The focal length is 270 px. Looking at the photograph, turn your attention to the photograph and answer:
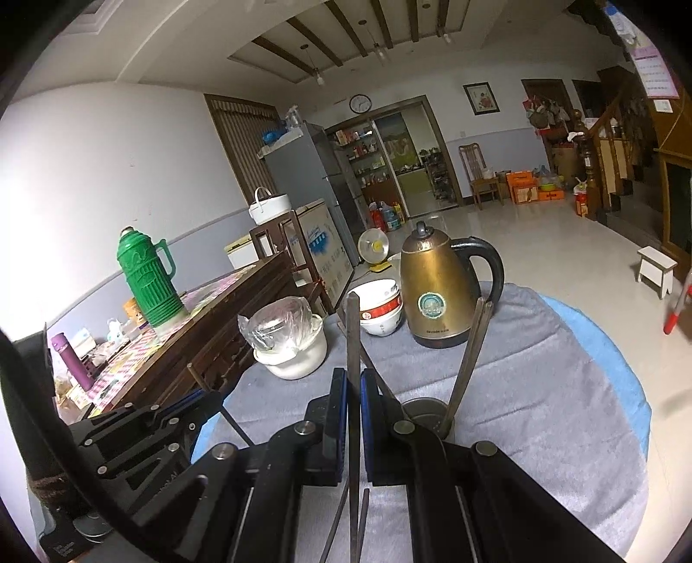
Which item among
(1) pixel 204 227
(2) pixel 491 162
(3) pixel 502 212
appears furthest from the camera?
(2) pixel 491 162

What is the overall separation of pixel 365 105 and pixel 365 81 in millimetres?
473

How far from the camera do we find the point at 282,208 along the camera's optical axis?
1823mm

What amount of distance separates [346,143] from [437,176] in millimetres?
1738

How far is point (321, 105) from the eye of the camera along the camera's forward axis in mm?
3627

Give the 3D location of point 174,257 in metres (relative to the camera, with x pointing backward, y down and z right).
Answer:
(-1.541, -0.330, -1.232)

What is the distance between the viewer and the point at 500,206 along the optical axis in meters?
3.313

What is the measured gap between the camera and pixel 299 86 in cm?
302.9

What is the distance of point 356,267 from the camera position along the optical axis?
308.1cm

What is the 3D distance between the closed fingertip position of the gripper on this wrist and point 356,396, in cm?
1.6

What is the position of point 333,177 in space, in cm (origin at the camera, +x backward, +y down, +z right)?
(-283.6, -148.2, -19.7)

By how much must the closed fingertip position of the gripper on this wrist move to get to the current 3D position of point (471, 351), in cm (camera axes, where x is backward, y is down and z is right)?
(-8.4, 0.4, 10.4)

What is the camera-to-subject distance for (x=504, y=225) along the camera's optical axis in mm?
2606

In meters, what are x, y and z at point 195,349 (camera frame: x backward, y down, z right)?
(-0.588, 0.112, -0.395)

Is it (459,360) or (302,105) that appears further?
(302,105)

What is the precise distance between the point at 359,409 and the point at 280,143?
3.166 metres

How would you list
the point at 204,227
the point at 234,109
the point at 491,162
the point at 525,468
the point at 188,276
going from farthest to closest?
the point at 491,162
the point at 234,109
the point at 204,227
the point at 188,276
the point at 525,468

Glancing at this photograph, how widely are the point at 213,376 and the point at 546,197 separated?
4.387m

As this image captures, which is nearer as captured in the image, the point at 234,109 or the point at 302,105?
the point at 234,109

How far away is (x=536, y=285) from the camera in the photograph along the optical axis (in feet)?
4.889

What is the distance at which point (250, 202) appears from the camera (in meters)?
2.430

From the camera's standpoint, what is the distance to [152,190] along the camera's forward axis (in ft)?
4.524

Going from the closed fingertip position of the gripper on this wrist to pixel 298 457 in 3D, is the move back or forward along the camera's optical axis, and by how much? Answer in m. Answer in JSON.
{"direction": "back", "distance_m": 0.061}

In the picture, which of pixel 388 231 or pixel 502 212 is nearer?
pixel 502 212

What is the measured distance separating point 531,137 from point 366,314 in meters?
4.794

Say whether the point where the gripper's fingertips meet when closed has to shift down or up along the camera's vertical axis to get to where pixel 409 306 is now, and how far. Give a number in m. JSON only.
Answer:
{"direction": "up", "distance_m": 0.034}

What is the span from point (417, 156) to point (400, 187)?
67.9 centimetres
